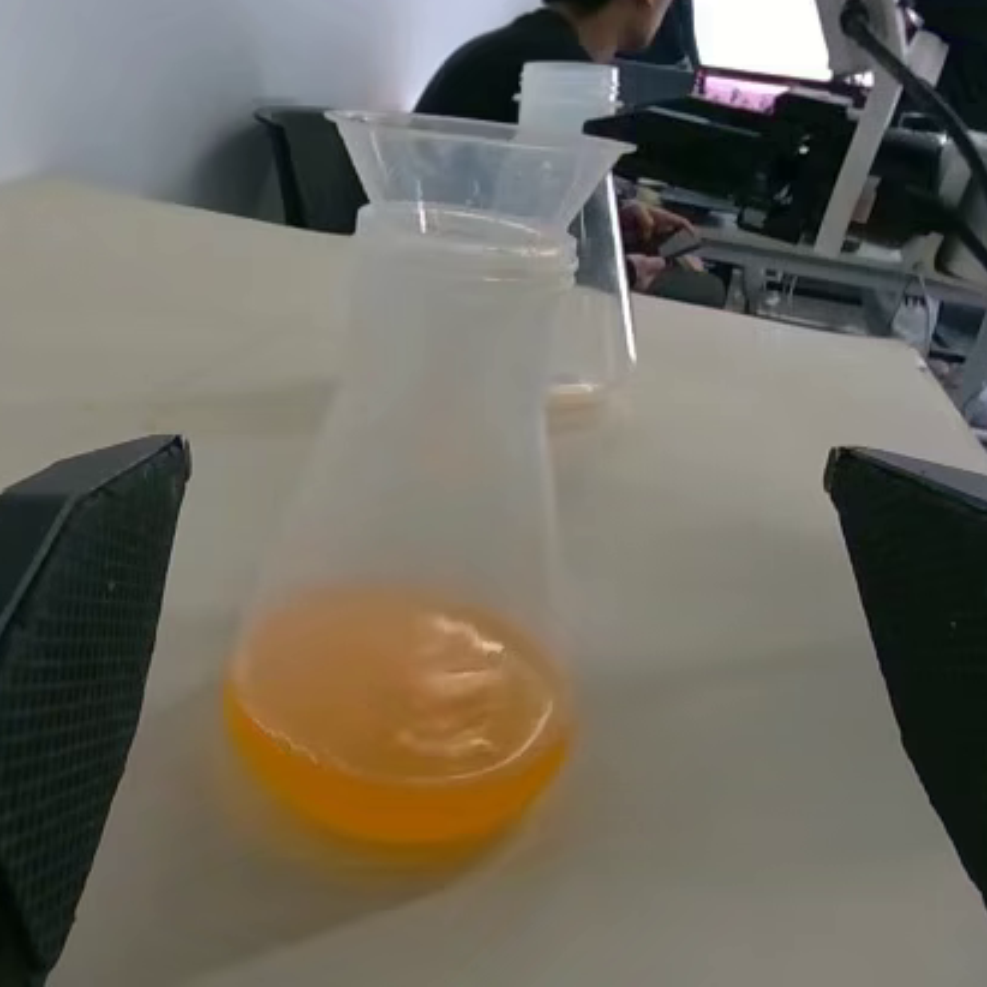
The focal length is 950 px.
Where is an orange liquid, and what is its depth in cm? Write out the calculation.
Location: (399, 716)
Edge pixels: (226, 715), (567, 715)
Size in the image = 567 - 226 = 341 px
Actual size ≈ 8.5 cm
Depth = focal length × actual size / size in the image = 950 × 8.5 / 341 = 23.7 cm
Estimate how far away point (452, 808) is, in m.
0.21
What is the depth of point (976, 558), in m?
0.07
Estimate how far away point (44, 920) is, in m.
0.07
